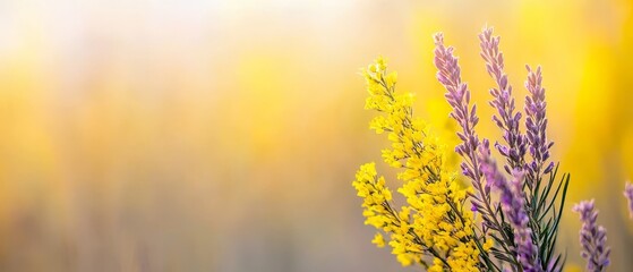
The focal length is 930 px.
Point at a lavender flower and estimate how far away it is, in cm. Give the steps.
Pixel: (503, 103)
Edge pixels: (487, 28), (529, 185)
Size in the image = sqrt((529 - 487)**2 + (185 - 28)**2) = 163 px
Actual size ~ 7.8 cm
Depth = focal length * actual size / size in the image = 930 * 7.8 / 163 = 44.5 cm
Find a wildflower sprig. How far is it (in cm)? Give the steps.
Pixel: (470, 151)
Edge pixels: (438, 33), (504, 260)
Size in the image = sqrt((504 - 438)**2 + (260 - 33)**2) = 236 px
Actual size ~ 11.5 cm
Depth = focal length * actual size / size in the image = 930 * 11.5 / 236 = 45.3 cm
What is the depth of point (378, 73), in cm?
48.2
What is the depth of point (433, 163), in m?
0.463
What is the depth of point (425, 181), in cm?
46.4
